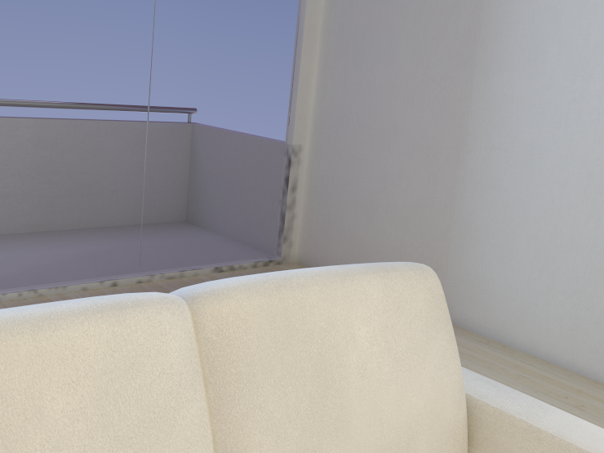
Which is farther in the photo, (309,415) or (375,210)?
(375,210)

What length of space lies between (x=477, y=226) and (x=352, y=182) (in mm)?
901

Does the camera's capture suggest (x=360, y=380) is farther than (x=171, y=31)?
No

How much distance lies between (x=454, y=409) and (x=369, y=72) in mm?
2919

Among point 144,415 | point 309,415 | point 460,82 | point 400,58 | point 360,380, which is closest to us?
point 144,415

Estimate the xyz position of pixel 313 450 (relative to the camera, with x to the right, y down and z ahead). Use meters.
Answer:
(0.02, 0.38, 1.26)

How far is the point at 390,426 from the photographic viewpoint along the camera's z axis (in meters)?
1.39

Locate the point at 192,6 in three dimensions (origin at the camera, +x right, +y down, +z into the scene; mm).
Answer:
(-589, -1182, 3838)

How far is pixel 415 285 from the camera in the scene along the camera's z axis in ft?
5.01

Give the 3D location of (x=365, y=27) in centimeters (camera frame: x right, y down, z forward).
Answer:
(36, -115, 416)

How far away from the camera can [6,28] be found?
3.23m

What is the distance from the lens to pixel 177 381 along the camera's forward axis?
3.66 feet

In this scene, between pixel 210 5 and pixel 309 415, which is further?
pixel 210 5

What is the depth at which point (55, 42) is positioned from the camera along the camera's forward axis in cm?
339

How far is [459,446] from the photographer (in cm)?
154

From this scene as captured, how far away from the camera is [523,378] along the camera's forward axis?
3.23m

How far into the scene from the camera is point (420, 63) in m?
3.88

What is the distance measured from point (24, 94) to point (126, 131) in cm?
57

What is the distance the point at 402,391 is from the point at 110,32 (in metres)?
2.75

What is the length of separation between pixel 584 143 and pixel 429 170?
86 centimetres

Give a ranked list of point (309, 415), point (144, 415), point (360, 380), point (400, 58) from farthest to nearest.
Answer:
1. point (400, 58)
2. point (360, 380)
3. point (309, 415)
4. point (144, 415)

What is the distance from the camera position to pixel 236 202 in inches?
171

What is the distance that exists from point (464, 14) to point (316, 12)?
1.06m
